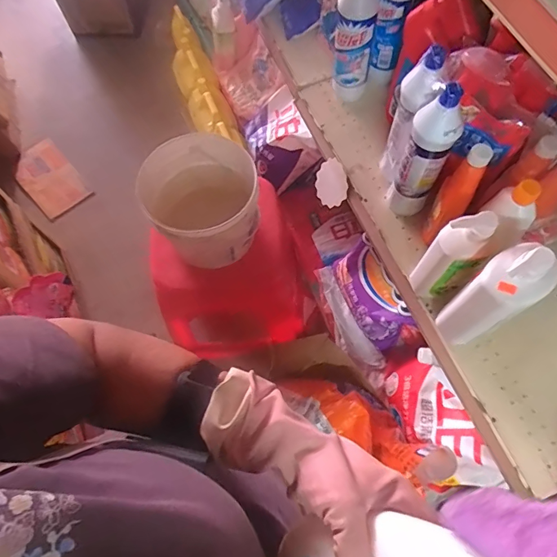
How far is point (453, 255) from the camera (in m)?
0.625
